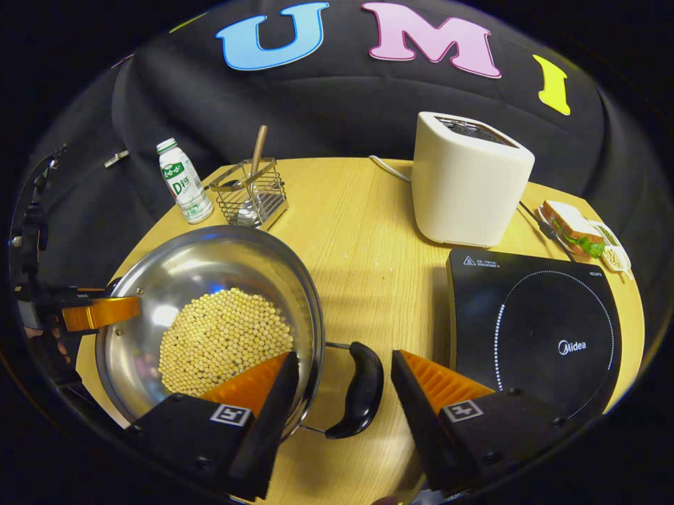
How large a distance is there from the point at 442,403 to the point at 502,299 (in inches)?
6.14

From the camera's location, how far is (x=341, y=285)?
27.2 cm

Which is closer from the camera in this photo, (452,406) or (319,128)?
(452,406)

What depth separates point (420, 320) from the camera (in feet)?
0.74

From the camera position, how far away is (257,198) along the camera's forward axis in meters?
0.34

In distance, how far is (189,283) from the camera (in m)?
0.22

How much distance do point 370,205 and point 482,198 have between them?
8.11 inches

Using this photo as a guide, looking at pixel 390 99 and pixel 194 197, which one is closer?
pixel 194 197

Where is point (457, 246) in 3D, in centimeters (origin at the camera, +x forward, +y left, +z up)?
(29.3, -17.2, 1.1)

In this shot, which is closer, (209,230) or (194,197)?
(209,230)

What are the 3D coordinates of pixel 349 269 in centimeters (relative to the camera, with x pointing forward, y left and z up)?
(29.0, -1.7, -2.5)

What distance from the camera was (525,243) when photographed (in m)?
0.28

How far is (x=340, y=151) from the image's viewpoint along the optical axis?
0.64 metres

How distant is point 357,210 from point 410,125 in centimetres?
40.1

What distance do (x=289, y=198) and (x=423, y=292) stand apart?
33.0 cm

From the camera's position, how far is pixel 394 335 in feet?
0.71

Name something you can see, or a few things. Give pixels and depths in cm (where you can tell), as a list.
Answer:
- black induction cooktop (536, 330)
- white drink bottle (184, 181): 33.2 cm
- steel pot (200, 259): 22.5 cm
- wooden-handled utensil (258, 150): 33.9 cm
- cream toaster (470, 183): 20.7 cm
- small plate (613, 259)

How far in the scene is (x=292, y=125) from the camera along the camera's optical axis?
580 millimetres
